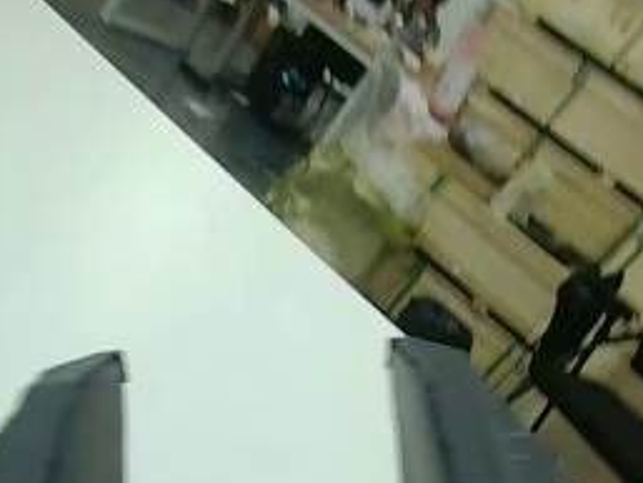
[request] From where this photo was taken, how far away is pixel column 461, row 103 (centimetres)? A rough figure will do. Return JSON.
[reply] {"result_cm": 364}
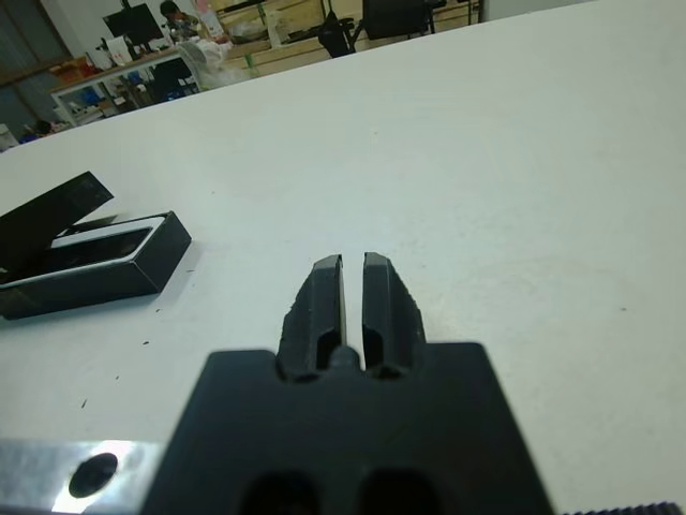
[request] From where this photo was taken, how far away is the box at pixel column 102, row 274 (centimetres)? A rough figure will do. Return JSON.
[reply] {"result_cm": 16}
